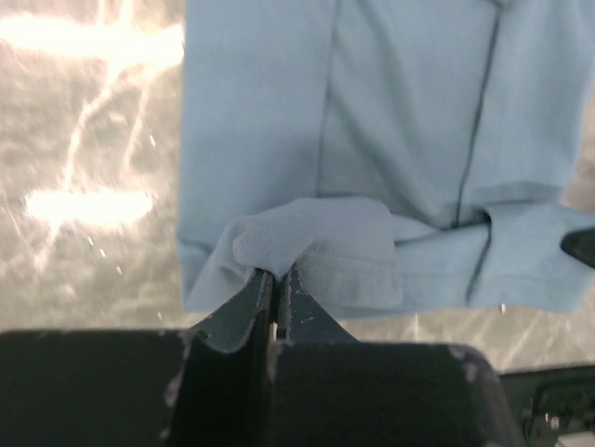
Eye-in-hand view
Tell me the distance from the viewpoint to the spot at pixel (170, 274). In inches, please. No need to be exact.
10 in or so.
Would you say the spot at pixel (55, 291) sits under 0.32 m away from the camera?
Yes
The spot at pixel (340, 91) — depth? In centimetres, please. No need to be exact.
23 cm, roughly.
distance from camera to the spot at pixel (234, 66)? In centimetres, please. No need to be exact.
About 22 cm from the camera.
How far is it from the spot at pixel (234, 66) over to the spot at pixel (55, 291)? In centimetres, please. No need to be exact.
Estimated: 19 cm.
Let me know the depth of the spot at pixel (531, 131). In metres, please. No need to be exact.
Looks like 0.27 m.
